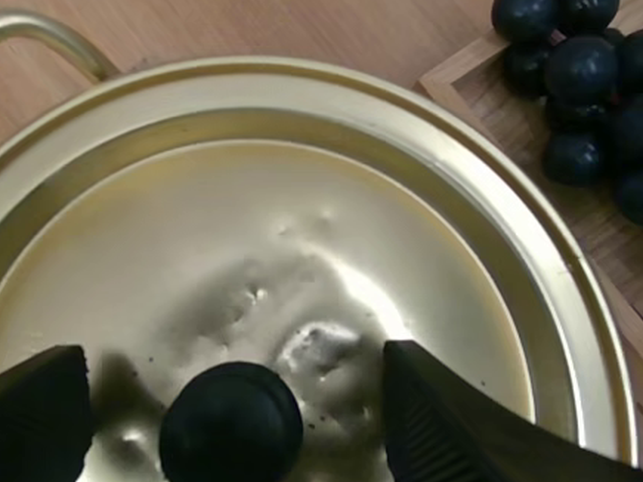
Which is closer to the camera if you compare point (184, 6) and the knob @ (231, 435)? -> the knob @ (231, 435)
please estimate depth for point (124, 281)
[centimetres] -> approximately 13.3 centimetres
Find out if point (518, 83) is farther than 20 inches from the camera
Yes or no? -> no
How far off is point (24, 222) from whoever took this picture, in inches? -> approximately 5.3 inches
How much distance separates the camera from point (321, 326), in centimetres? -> approximately 12.9 centimetres
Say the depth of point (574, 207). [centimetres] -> approximately 20.5 centimetres
